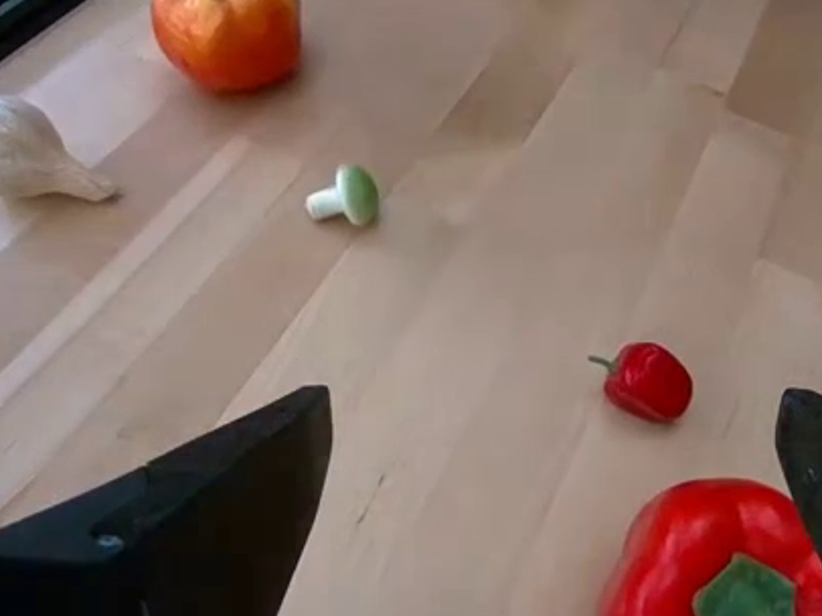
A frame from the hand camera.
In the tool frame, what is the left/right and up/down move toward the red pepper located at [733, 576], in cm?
right: 5.7, down: 7.8
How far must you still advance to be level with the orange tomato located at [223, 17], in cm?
26.2
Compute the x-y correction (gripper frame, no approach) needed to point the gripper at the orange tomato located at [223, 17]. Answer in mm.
left: 149, up: 82
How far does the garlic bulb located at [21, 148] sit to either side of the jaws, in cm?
left: 22.8
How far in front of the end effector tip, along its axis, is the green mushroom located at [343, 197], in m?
0.218
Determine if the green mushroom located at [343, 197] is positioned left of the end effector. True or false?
true
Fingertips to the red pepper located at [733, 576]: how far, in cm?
10.9
